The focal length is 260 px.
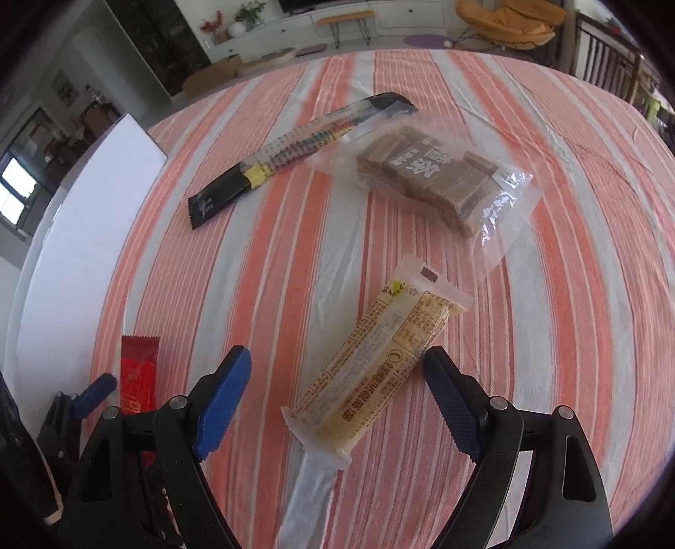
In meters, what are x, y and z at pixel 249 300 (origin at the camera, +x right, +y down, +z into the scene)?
(-0.051, 0.013, 0.153)

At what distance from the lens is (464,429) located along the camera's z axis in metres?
0.07

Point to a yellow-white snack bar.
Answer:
[380, 363]

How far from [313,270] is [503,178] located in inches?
5.10

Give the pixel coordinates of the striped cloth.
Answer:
[570, 275]

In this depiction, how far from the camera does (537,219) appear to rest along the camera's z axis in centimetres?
12.5

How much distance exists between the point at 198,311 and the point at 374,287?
0.12m

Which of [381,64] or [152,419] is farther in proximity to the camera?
[381,64]

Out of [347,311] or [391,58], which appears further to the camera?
[391,58]

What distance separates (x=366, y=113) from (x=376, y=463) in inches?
9.43

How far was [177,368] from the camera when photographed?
14.6 cm

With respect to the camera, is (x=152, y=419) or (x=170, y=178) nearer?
(x=152, y=419)

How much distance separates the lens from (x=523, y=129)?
15.7cm

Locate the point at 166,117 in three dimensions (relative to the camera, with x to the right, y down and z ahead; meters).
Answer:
(-1.812, -1.748, 1.971)

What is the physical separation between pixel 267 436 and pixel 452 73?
1.271ft

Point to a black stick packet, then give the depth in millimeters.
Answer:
[291, 154], 188 millimeters

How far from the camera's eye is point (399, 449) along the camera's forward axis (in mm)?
100

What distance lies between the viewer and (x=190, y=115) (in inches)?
13.61

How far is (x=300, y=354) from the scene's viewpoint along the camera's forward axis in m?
0.13

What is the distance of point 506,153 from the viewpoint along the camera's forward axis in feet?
0.49
